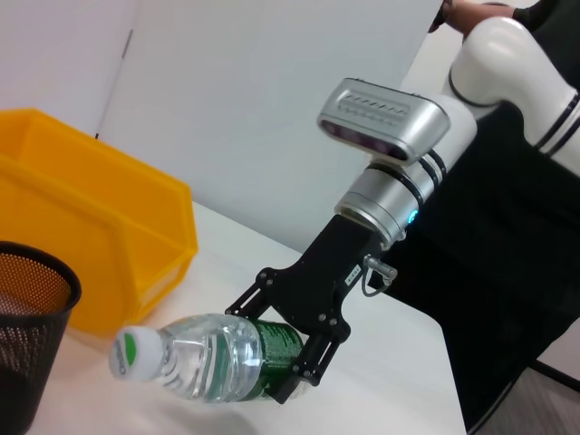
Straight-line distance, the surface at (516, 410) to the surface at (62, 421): 2.32 metres.
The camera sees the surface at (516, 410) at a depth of 2.31 metres.
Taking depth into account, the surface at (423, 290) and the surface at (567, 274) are 0.25 metres apart.
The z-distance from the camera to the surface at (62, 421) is 0.38 metres.
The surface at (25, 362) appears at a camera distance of 0.32 metres.
